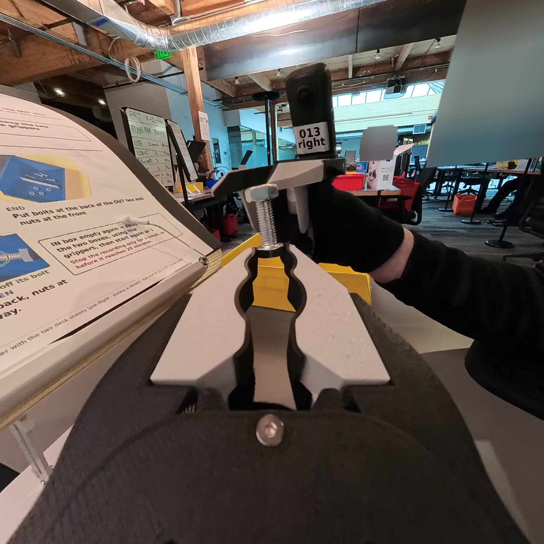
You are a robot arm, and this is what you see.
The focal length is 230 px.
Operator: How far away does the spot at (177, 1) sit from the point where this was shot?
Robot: 3.266 m
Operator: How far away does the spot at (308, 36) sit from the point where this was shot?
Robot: 3.315 m
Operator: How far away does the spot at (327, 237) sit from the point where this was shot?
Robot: 0.264 m
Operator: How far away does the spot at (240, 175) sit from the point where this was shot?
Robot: 0.185 m
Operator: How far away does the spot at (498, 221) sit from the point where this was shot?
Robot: 3.424 m
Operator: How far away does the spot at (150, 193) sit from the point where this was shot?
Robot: 0.297 m
